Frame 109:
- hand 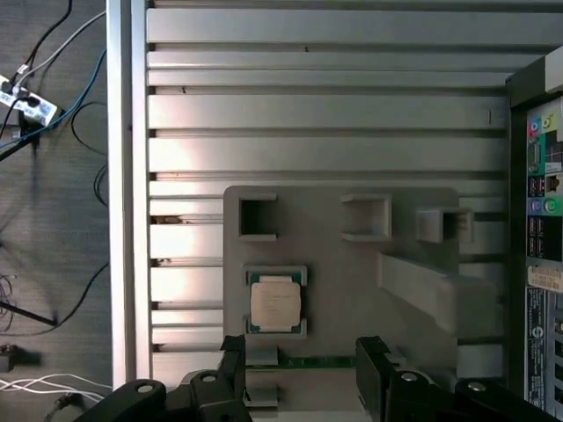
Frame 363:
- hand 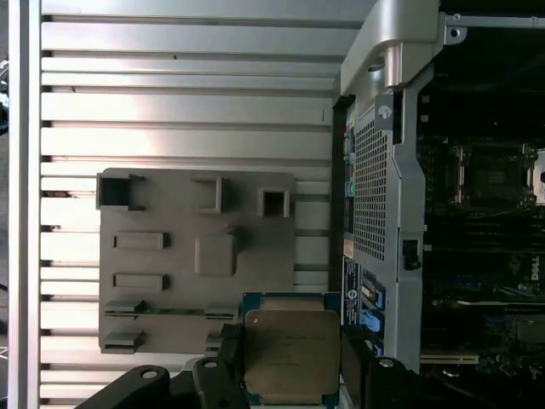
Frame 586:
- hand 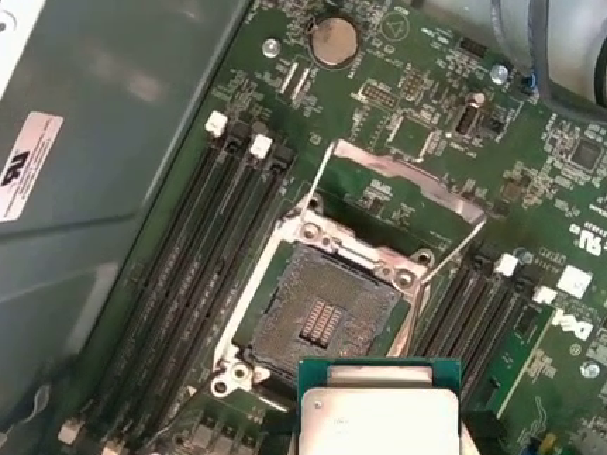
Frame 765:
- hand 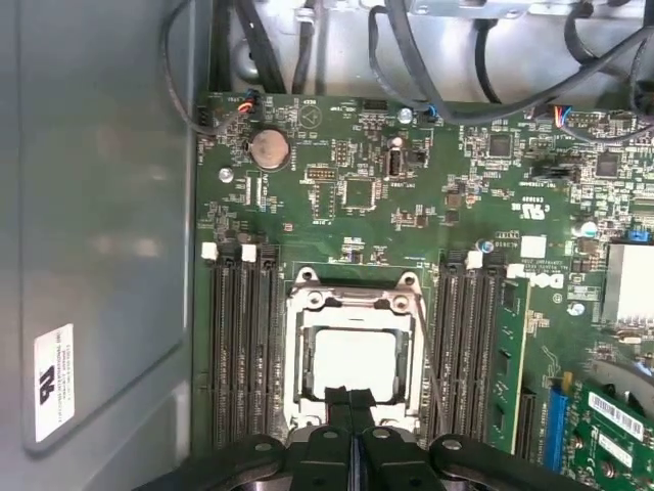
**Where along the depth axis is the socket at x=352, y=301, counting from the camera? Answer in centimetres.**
22.2 cm.

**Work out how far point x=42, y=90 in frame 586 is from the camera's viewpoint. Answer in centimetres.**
13.8 cm.

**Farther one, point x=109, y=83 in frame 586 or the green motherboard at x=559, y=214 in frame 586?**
The green motherboard at x=559, y=214 in frame 586.

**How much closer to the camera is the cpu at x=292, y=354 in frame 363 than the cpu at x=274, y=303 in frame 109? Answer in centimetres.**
15.5 cm.

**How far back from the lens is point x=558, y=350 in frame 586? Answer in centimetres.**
25.2 cm.

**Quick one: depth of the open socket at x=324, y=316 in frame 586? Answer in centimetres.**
25.2 cm.

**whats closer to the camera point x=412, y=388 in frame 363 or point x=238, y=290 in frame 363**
Point x=412, y=388 in frame 363.

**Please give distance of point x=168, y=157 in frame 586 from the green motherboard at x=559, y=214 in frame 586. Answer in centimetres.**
17.9 cm.

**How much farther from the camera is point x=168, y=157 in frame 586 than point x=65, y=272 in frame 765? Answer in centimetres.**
12.8 cm.

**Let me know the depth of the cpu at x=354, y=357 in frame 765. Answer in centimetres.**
22.2 cm.

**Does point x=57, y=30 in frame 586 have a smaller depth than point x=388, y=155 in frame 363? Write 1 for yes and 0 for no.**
1

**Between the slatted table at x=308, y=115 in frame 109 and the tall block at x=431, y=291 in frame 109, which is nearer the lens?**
The tall block.

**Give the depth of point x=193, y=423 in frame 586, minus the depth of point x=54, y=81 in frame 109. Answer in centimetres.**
-84.1 cm.

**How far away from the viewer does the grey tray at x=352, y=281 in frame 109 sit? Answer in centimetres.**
31.8 cm.

